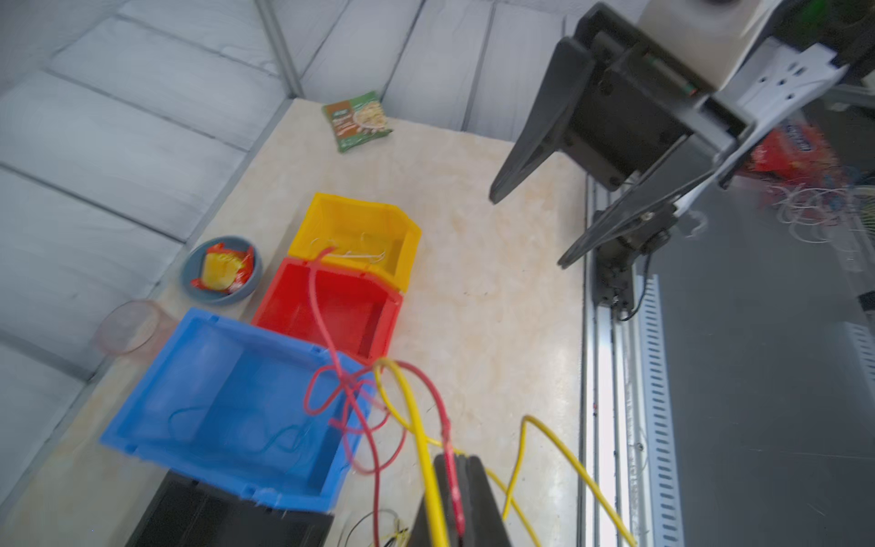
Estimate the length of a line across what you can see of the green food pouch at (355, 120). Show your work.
True size ~ 11.9 cm
Edges: (333, 129), (383, 110)
Apparent size = sqrt((383 - 333)**2 + (129 - 110)**2) = 53 px
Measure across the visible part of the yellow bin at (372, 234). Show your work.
True size ~ 18.5 cm
Edges: (305, 218), (415, 254)
Apparent size = sqrt((415 - 305)**2 + (254 - 218)**2) = 116 px
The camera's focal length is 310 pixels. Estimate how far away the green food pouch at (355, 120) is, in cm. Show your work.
Distance from the camera = focal length * true size / apparent size = 310 * 11.9 / 53 = 69.6 cm
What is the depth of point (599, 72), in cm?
15.3
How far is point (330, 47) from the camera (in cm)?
66.3
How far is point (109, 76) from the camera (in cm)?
41.8
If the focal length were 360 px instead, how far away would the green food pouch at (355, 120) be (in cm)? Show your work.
Distance from the camera = focal length * true size / apparent size = 360 * 11.9 / 53 = 80.8 cm
